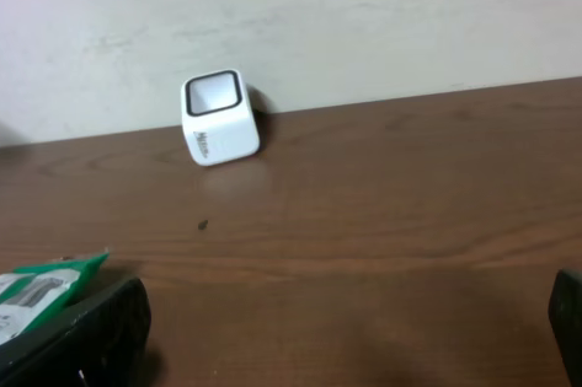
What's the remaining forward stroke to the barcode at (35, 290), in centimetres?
16.3
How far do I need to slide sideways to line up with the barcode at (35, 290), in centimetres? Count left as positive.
+23.8
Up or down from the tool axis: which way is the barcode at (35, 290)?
down
